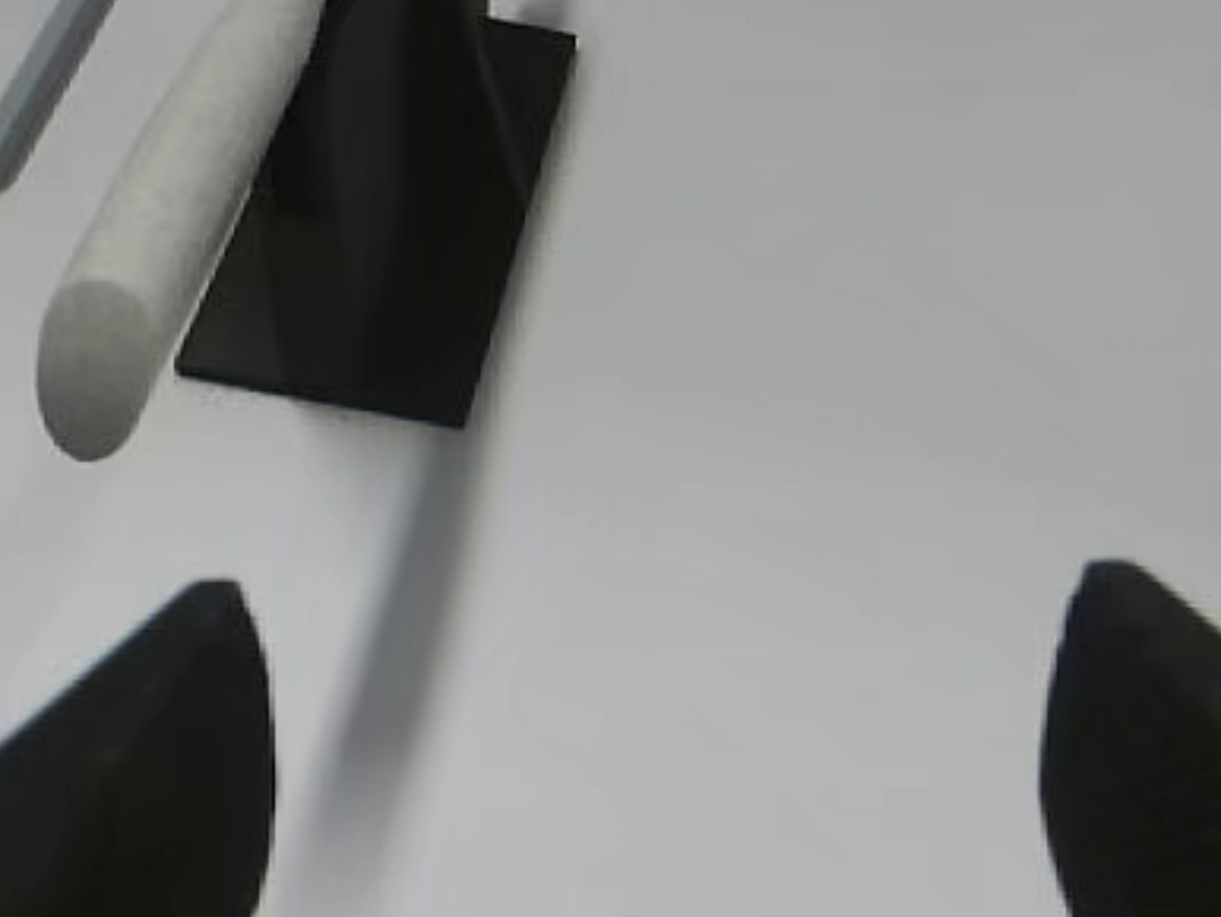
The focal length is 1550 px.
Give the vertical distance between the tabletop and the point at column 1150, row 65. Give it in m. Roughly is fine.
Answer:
roughly 0.00 metres
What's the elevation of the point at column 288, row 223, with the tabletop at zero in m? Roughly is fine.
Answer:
roughly 0.07 metres
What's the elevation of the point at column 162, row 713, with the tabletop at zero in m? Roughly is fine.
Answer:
roughly 0.26 metres
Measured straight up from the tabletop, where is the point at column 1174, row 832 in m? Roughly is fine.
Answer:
roughly 0.26 metres
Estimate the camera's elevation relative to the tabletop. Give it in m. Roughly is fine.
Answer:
roughly 0.35 metres
